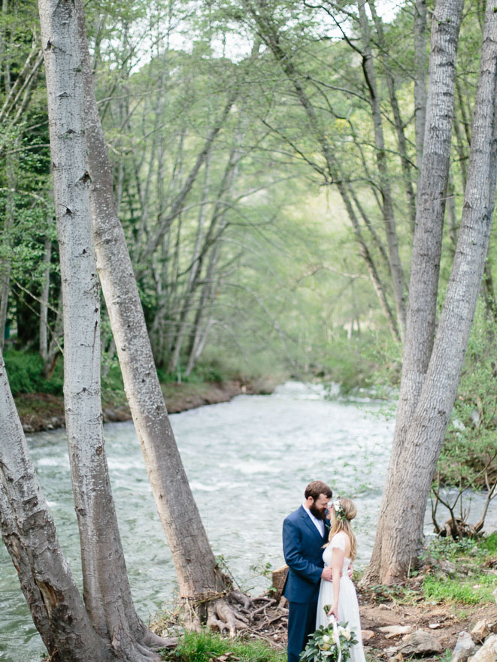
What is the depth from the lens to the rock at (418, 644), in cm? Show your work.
Edge pixels: (398, 648), (442, 646)
True span across the line of sight ≈ 36.6 cm
Span in the image = √((442 − 398)² + (648 − 646)²) = 44 px
Focal length ≈ 710 px
Distance from the camera = focal length × true span / span in the image = 710 × 36.6 / 44 = 590.6 cm
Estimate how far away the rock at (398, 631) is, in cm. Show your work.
Edge pixels: (381, 632), (412, 626)
True span across the line of sight ≈ 28.0 cm
Span in the image = √((412 − 381)² + (632 − 626)²) = 32 px
Distance from the camera = focal length × true span / span in the image = 710 × 28.0 / 32 = 621.2 cm
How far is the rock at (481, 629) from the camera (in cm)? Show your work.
Edge pixels: (488, 621), (472, 639)
True span across the line of sight ≈ 19.1 cm
Span in the image = √((488 − 472)² + (639 − 621)²) = 24 px
Distance from the camera = focal length × true span / span in the image = 710 × 19.1 / 24 = 565.0 cm
